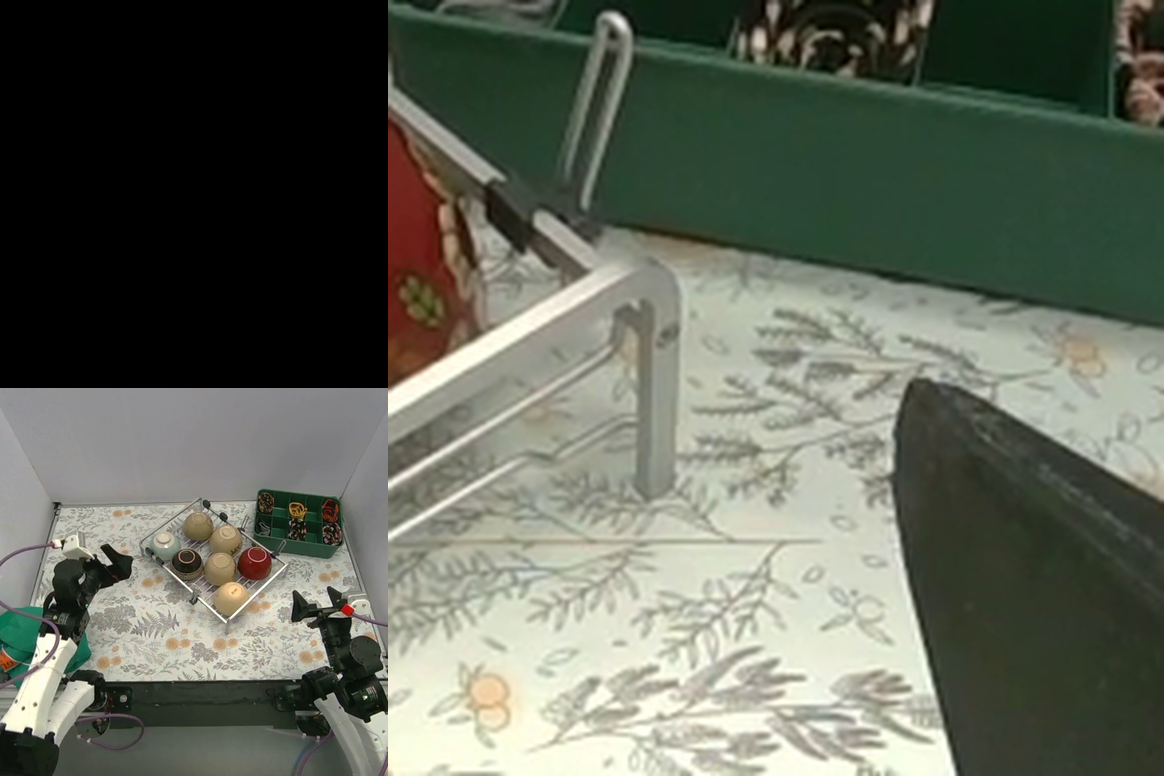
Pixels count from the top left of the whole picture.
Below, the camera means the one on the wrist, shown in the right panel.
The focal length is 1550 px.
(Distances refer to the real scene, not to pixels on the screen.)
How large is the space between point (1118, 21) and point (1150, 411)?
0.410 feet

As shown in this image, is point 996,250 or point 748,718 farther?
point 996,250

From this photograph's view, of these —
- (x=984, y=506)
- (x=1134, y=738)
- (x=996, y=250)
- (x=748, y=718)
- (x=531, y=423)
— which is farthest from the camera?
(x=996, y=250)

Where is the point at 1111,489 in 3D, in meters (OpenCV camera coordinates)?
(0.023, 0.007, 0.119)

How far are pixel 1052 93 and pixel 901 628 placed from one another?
23.8cm

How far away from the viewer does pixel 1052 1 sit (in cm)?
56.3

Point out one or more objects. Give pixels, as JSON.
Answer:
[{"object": "dish rack", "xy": [398, 447]}]

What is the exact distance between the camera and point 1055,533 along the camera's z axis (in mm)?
114

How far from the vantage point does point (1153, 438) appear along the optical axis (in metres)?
0.496

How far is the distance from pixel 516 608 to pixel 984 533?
1.041 feet

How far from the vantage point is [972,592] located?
0.436ft

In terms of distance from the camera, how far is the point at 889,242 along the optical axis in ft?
1.687

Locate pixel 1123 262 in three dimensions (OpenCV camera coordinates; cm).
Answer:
(10.4, -4.0, 50.2)

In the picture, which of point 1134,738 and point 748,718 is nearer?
point 1134,738

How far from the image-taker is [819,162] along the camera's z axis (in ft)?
1.609

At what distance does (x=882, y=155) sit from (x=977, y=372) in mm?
76

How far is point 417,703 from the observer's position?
0.408 meters

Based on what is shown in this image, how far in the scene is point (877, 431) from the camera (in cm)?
48.7
